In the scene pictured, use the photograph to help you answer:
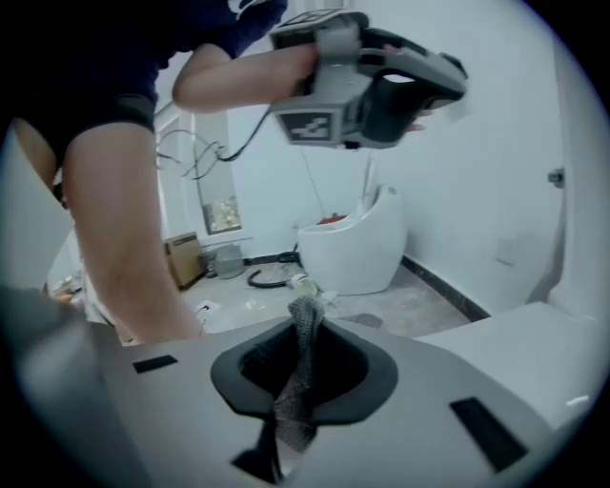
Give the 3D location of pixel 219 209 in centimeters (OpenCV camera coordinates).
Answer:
(-127.1, -49.2, 185.9)

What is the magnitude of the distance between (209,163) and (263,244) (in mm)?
1473

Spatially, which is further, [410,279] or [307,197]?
[307,197]

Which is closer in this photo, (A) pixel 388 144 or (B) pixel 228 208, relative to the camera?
(A) pixel 388 144

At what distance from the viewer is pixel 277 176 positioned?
5.116 ft

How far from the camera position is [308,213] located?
1608mm

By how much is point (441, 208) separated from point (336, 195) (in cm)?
103.6

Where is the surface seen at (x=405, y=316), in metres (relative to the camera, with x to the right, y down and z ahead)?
(0.477, 0.361, 0.587)

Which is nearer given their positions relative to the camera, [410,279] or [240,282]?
[410,279]

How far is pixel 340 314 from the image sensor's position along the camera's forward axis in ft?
2.354

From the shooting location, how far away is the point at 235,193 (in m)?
1.678

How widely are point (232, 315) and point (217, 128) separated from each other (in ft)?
7.734

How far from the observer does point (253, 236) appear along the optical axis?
1.778m

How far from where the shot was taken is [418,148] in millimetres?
682

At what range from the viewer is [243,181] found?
1625 millimetres

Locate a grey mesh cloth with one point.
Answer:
[303,376]

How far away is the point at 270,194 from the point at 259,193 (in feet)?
0.456

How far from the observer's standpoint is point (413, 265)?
91.4 centimetres
